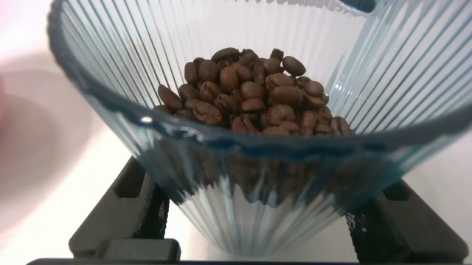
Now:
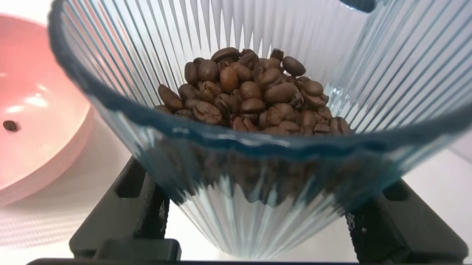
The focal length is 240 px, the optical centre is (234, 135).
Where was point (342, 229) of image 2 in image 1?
hidden
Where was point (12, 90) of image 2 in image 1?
out of view
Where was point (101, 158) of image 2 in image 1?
[39, 139]
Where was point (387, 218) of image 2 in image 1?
on the gripper
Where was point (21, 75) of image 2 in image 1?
out of view
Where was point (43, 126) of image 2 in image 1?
out of view
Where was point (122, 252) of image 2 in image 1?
on the gripper
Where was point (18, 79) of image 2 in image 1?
out of view
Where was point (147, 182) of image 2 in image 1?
on the gripper
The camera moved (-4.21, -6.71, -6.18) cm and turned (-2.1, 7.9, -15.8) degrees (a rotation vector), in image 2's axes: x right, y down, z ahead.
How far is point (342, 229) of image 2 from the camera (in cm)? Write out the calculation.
In image 1: hidden, so can't triangulate
Depth by eye ≈ 25.0 cm
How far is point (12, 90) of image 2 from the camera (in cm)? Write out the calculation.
In image 1: out of view, so can't triangulate
Depth by eye ≈ 20.6 cm
